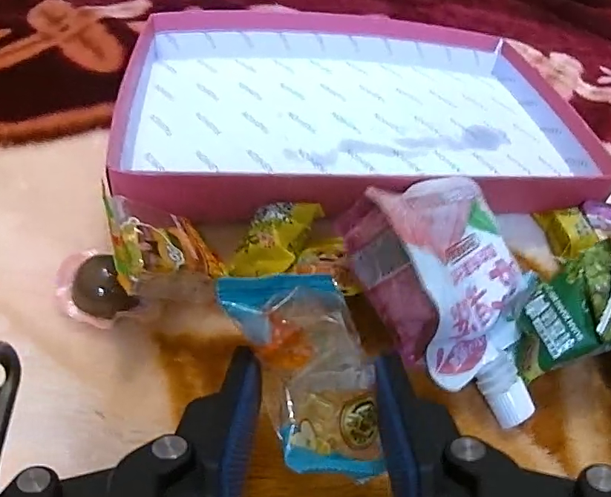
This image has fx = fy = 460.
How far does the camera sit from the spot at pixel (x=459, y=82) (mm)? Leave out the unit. 321
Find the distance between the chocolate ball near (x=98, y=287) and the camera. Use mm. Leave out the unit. 160
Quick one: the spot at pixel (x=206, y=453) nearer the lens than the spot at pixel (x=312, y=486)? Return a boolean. true
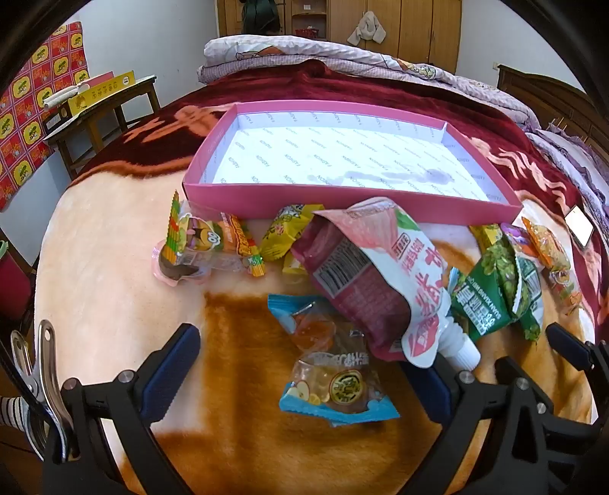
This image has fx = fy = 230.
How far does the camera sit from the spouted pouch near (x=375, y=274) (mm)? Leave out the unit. 72
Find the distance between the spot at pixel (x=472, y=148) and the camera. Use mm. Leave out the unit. 191
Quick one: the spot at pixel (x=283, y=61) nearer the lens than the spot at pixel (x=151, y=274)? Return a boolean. false
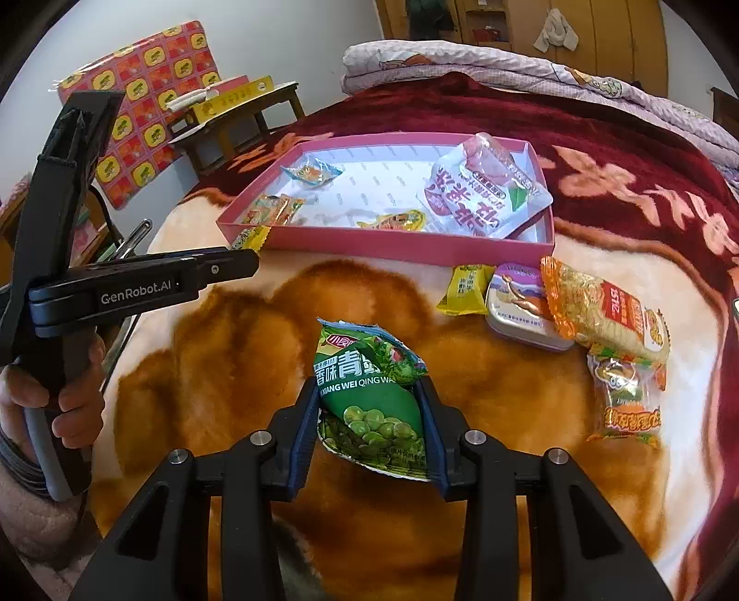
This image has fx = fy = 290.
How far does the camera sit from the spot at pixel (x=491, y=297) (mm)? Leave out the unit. 146
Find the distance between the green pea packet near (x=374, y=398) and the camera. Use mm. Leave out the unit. 94
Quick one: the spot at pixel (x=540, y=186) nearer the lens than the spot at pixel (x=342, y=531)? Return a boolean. false
